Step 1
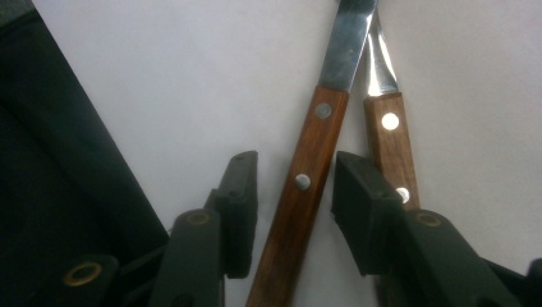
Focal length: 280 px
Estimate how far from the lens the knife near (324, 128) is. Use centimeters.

10.1

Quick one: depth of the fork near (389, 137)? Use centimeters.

10.0

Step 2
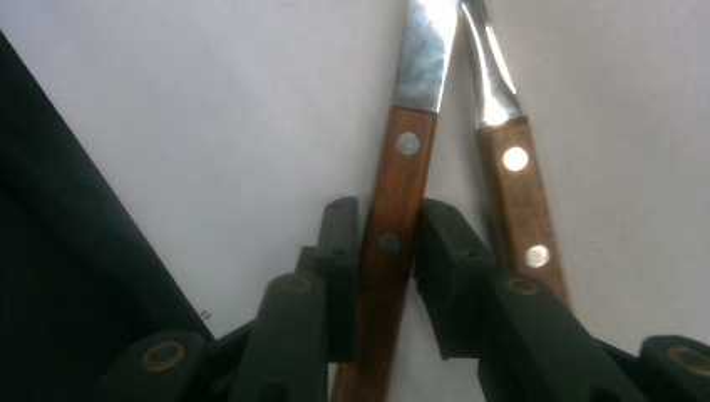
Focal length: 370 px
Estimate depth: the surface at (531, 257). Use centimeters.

9.0

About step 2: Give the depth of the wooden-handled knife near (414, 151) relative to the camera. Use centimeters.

8.6

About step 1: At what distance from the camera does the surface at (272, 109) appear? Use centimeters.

11.6

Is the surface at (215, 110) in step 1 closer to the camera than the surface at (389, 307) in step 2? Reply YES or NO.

NO

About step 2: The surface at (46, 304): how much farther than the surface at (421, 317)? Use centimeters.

2.1

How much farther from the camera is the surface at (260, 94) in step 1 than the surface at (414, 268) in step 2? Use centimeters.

2.7

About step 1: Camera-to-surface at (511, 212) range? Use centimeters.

10.6

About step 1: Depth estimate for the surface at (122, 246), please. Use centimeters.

12.7

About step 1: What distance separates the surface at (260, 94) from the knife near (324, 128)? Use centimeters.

3.3

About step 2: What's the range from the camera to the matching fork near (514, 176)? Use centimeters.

9.7

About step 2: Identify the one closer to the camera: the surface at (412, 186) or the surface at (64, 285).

surface at (412, 186)

